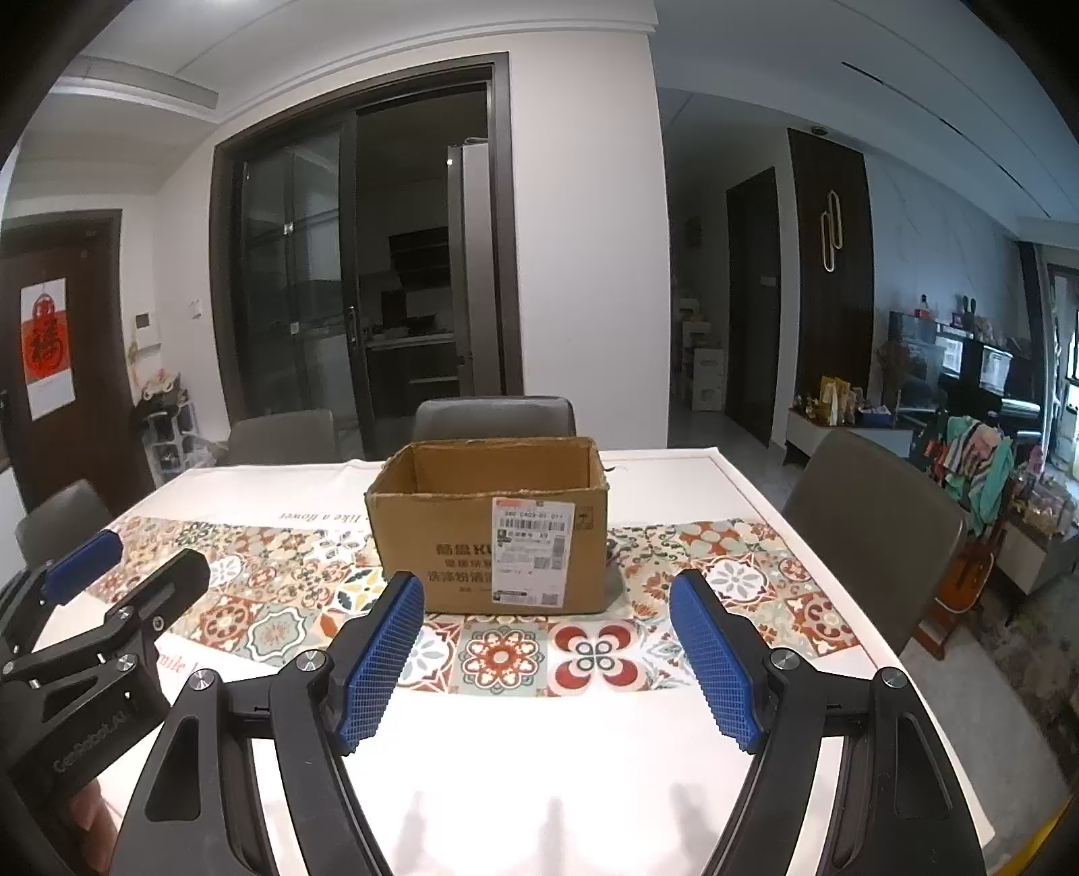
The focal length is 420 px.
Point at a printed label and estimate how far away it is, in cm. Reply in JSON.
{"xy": [530, 534], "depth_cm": 37.9}
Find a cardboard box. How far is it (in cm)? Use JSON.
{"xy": [432, 497], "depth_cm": 36.7}
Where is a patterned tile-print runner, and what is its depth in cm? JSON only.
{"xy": [282, 591], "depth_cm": 45.2}
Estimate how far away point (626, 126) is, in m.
1.20
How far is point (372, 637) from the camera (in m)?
0.08
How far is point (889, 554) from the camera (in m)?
0.39
